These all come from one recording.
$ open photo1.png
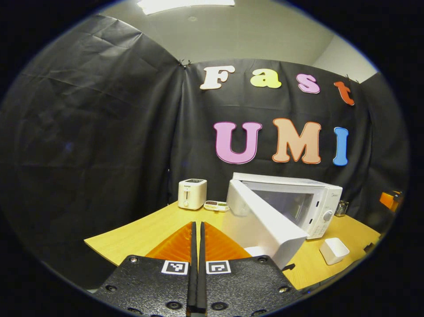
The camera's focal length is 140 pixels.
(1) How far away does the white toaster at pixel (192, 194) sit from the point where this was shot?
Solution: Maybe 68.8 centimetres.
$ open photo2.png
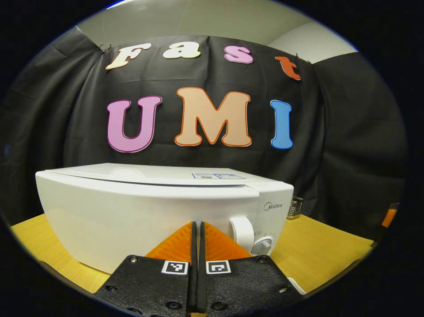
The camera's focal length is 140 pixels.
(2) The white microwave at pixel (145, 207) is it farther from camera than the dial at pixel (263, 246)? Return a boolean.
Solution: false
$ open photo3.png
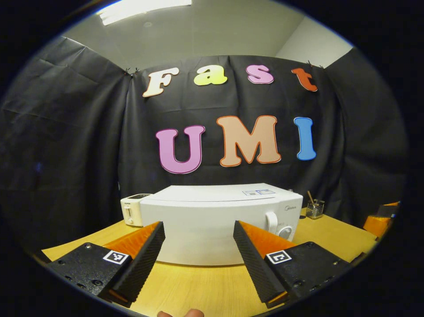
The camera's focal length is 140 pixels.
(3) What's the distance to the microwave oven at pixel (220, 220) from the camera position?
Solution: That's 27.2 centimetres.
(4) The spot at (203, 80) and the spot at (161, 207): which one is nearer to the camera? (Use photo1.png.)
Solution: Pretty sure it's the spot at (161, 207).
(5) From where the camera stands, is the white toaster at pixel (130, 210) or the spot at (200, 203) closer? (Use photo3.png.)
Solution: The spot at (200, 203) sits closer.
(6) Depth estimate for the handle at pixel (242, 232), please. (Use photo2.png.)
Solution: About 12.5 centimetres from the camera.
